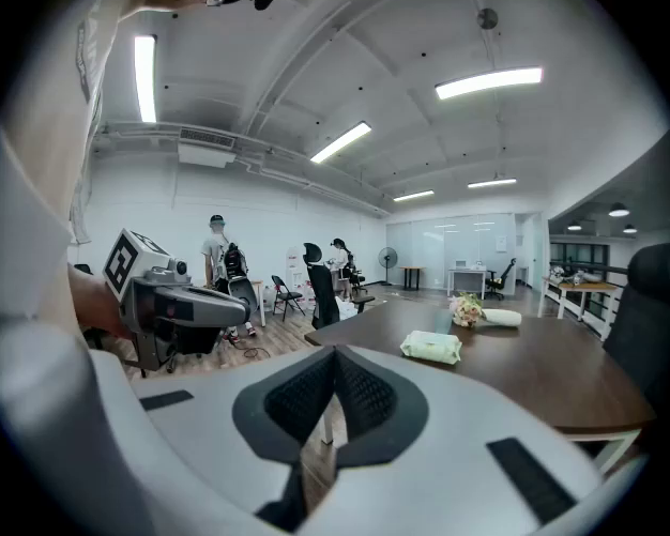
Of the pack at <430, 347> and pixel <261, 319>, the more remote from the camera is pixel <261, 319>.
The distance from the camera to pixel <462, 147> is 2.70 m.
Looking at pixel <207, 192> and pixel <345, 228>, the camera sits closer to pixel <207, 192>.
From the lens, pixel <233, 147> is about 2.24 m away.
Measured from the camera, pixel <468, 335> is 0.54 m away.
